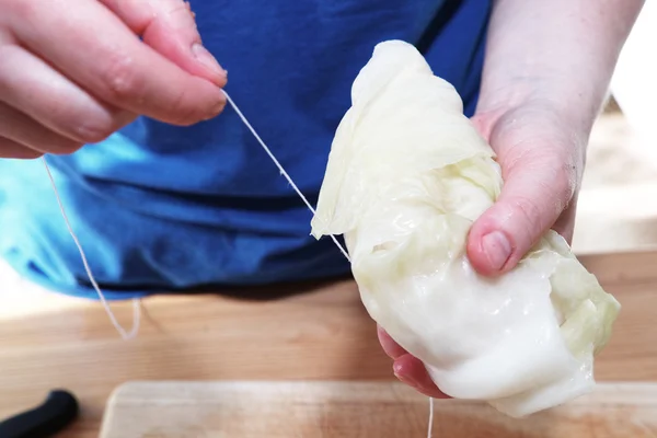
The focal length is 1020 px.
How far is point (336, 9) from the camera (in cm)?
53.7
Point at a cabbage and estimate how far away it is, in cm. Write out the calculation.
Pixel: (424, 241)
Endpoints: (352, 90), (552, 405)
Span in the image = √((552 - 352)² + (405 - 90)²) = 373 px
Physical span ≈ 14.5 cm
Depth = focal length · physical span / span in the image = 1020 · 14.5 / 373 = 39.7 cm
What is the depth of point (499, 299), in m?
0.388
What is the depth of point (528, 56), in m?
0.532
